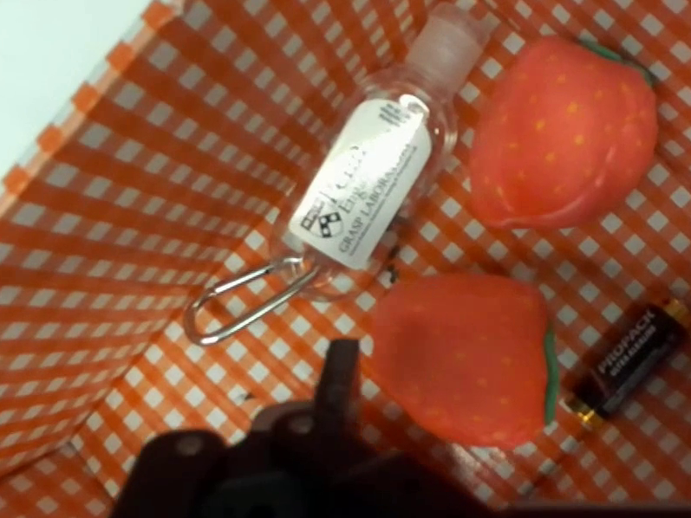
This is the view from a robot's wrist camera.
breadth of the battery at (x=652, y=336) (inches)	0.5
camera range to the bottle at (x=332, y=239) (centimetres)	19.5
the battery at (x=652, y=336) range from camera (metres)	0.198
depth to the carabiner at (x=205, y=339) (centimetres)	20.3
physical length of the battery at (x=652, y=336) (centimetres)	4.9
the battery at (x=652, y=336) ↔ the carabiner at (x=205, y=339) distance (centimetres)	14.1
